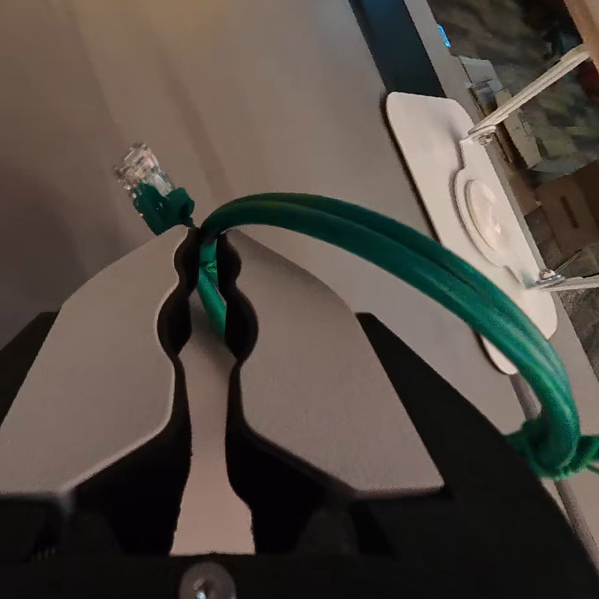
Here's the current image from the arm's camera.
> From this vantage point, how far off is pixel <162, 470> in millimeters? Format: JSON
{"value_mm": 71}
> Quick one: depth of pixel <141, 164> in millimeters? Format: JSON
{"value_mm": 131}
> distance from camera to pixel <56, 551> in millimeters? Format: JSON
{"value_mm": 58}
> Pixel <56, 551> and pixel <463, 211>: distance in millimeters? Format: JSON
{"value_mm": 382}
